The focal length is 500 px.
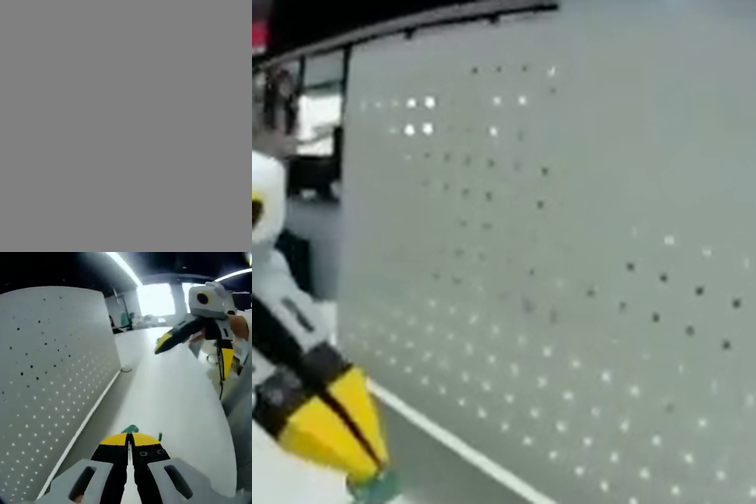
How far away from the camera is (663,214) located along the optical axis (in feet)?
1.00

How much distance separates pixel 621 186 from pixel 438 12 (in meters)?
4.23

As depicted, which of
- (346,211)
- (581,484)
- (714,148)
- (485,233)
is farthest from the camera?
(346,211)

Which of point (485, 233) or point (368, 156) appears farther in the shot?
point (368, 156)

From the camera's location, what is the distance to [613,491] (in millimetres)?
327

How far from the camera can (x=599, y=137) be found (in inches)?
13.05

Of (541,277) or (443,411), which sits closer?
(541,277)

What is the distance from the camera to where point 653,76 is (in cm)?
30.1

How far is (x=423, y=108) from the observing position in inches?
17.34

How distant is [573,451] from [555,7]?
3.58 metres

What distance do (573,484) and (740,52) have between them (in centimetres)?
32.4

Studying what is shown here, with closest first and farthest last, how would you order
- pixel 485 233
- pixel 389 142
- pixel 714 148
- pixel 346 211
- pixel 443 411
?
pixel 714 148 → pixel 485 233 → pixel 443 411 → pixel 389 142 → pixel 346 211

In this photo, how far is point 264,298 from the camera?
0.23 meters

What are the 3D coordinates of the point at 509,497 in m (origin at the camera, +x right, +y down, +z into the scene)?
(0.010, 0.200, 0.374)

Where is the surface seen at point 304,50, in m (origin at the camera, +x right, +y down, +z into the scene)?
(-2.017, -2.331, 4.870)

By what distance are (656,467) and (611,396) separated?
59 mm

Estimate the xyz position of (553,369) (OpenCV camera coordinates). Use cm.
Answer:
(3.8, 8.6, 36.4)

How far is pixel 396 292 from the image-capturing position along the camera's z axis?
0.48 metres

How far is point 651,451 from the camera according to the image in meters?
0.31

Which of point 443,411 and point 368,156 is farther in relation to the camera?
point 368,156

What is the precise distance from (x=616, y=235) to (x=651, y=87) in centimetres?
10.2

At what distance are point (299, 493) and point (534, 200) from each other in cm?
29.0

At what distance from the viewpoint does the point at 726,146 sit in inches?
10.81
